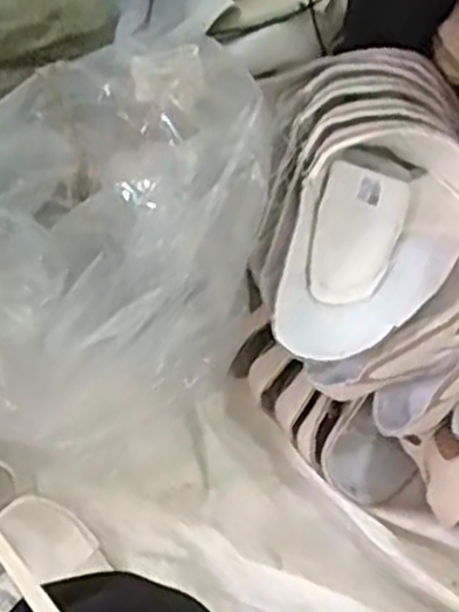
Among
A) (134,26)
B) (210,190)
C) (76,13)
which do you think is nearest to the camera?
(210,190)

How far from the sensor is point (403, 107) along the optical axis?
75.1cm

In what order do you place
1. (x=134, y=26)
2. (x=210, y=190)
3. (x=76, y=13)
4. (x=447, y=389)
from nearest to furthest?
(x=447, y=389) < (x=210, y=190) < (x=76, y=13) < (x=134, y=26)

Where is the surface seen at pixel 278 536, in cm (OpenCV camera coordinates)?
(4.4, 21.0, 72.9)

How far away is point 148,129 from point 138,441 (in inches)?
12.47

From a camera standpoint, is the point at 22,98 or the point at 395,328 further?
the point at 22,98

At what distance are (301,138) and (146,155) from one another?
14.1 cm

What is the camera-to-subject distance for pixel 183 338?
2.354 ft

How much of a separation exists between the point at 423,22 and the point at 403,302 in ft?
0.982

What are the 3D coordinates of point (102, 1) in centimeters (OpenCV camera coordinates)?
(-17.1, -40.3, 111.6)

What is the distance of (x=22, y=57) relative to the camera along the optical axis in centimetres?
98.9

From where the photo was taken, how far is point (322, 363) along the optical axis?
737 mm

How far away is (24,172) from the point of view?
2.799 ft

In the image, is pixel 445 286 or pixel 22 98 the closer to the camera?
pixel 445 286

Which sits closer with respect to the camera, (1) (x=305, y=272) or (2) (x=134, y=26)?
(1) (x=305, y=272)

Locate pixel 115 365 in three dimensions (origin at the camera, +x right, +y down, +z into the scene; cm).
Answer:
(-9.7, 5.1, 68.4)

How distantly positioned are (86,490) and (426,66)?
50.8 cm

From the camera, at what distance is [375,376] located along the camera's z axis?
66.0cm

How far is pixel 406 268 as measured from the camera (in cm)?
74.8

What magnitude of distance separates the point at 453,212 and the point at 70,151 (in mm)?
391

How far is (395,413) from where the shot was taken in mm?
718

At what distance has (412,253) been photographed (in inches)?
29.73

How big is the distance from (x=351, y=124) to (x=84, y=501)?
413mm
